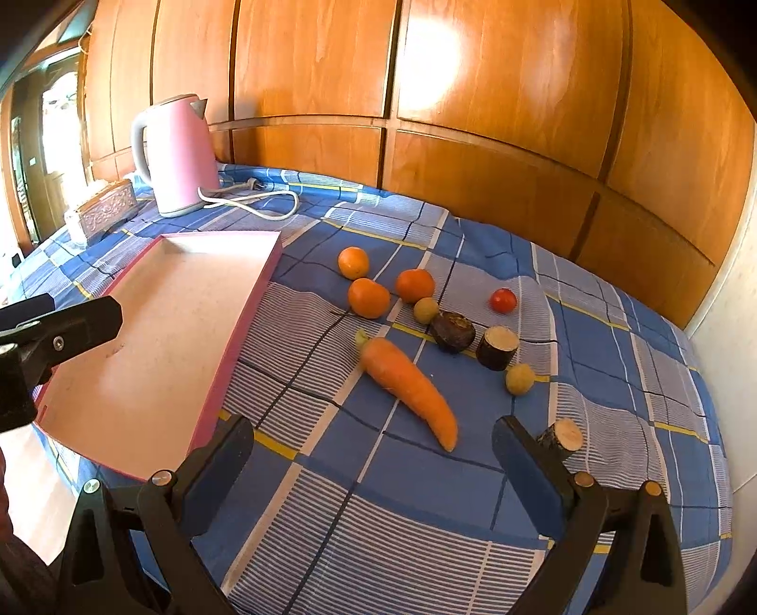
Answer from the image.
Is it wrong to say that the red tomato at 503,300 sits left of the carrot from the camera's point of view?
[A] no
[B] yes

[B] yes

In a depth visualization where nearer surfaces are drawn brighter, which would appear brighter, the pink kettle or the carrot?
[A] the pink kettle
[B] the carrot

[B] the carrot

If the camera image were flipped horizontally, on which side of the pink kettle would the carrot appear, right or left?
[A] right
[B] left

[B] left

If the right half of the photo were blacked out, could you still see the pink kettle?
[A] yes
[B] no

[A] yes

